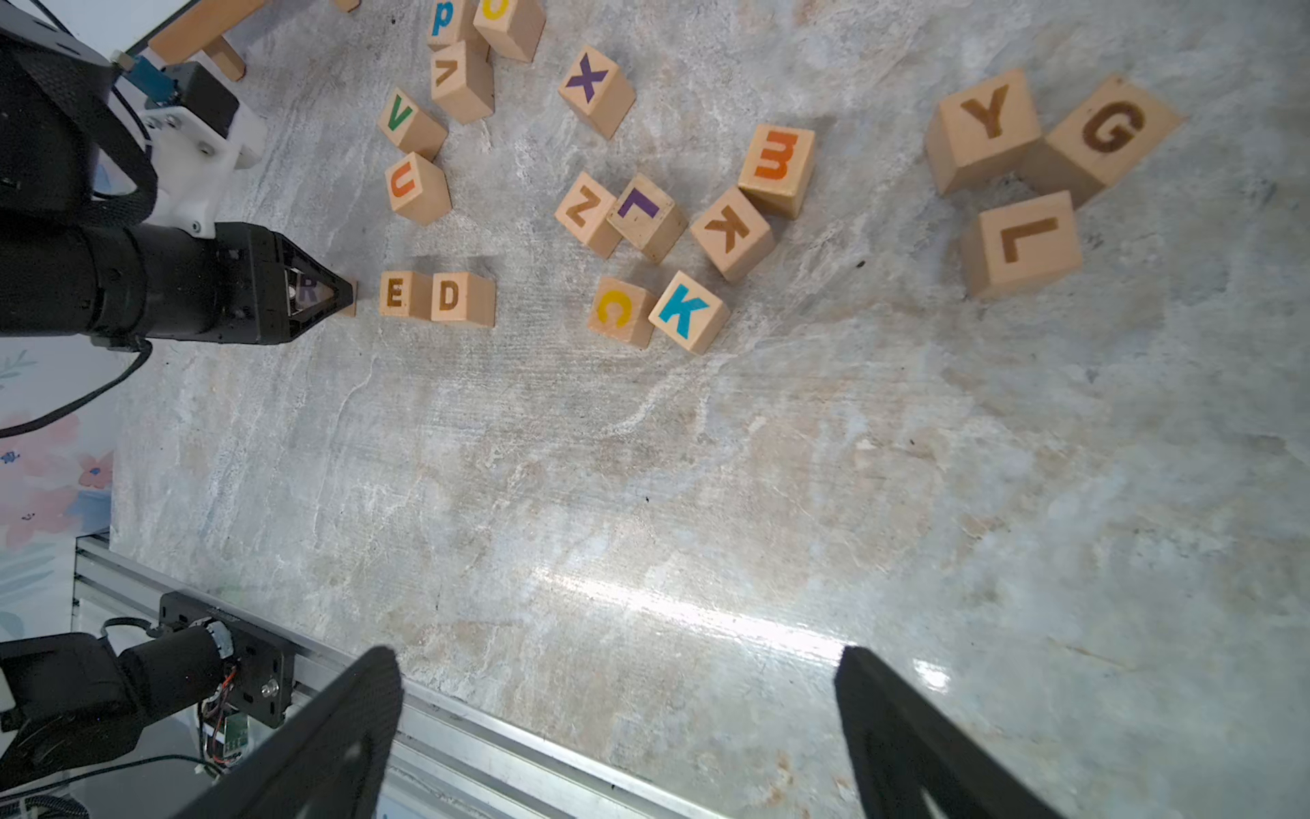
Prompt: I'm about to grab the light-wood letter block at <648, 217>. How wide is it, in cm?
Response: 3.9

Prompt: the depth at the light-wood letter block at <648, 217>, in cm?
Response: 24.9

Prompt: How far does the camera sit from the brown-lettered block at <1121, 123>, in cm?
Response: 17.6

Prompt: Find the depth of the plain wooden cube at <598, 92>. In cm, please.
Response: 26.3

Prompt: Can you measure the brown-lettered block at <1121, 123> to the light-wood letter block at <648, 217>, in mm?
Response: 193

